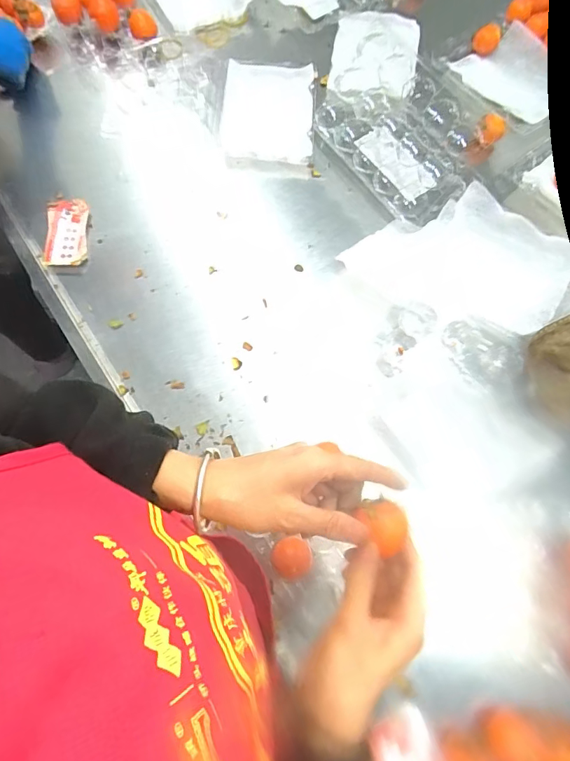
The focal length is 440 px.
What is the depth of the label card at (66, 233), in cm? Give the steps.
Edge pixels: (68, 199), (65, 267)
Actual span ≈ 9.8 cm
Span in the image = √((68 − 65)² + (267 − 199)²) = 68 px
Depth = focal length × actual span / span in the image = 440 × 9.8 / 68 = 63.4 cm
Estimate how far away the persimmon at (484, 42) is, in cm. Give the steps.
Edge pixels: (487, 24), (487, 56)
Actual span ≈ 5.6 cm
Span in the image = 56 − 24 = 32 px
Depth = focal length × actual span / span in the image = 440 × 5.6 / 32 = 77.0 cm
